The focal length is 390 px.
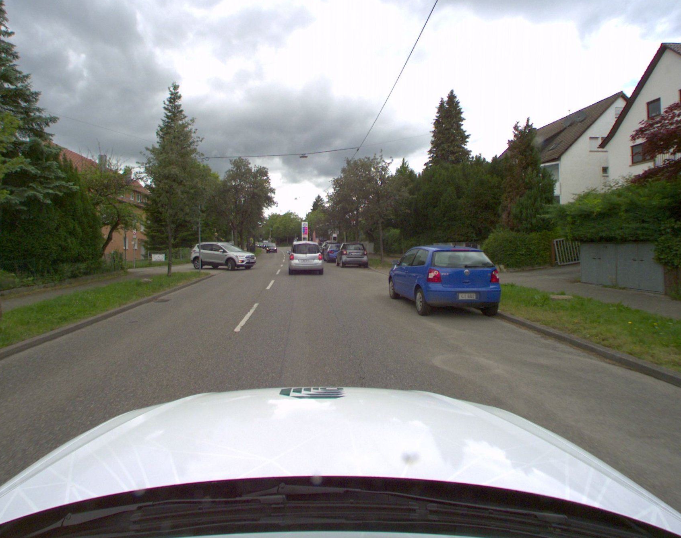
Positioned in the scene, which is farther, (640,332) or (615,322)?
(615,322)

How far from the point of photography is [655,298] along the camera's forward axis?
948 cm

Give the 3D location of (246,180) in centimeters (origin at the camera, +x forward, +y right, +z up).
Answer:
(3892, -979, 905)

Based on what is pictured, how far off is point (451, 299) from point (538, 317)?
1536mm

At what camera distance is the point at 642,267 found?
10557mm

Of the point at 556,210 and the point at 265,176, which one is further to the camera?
the point at 265,176

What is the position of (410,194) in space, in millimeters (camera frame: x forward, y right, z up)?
(28746, 4940, 5449)

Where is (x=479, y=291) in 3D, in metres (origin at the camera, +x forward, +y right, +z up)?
(8.12, 2.71, -0.41)

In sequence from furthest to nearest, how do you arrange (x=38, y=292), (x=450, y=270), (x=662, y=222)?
(x=38, y=292) → (x=662, y=222) → (x=450, y=270)

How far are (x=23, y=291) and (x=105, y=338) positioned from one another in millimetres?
8015

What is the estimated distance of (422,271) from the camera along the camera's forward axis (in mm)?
8492

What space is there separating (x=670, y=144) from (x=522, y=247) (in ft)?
27.6

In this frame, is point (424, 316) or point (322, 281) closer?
point (424, 316)

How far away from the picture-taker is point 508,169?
18.4 meters

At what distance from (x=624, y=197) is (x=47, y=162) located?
17332 mm

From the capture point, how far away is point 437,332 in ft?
22.2

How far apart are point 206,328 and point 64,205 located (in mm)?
10714

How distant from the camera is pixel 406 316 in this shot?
8.16 meters

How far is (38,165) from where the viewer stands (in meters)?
12.4

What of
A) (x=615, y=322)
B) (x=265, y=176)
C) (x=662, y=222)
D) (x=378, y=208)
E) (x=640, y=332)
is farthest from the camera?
(x=265, y=176)

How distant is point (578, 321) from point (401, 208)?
1903cm

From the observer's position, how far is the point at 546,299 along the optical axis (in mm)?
9071

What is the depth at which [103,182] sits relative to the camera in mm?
16757
